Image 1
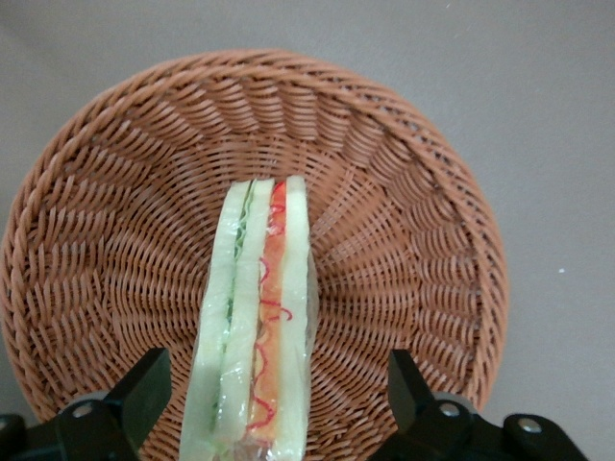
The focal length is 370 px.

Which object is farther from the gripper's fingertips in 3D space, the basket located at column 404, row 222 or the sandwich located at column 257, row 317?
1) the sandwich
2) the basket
2) the basket
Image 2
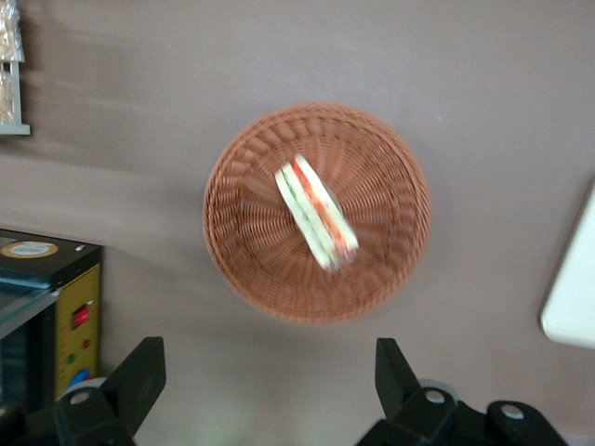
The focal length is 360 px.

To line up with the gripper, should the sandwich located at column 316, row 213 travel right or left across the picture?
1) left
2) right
1) left
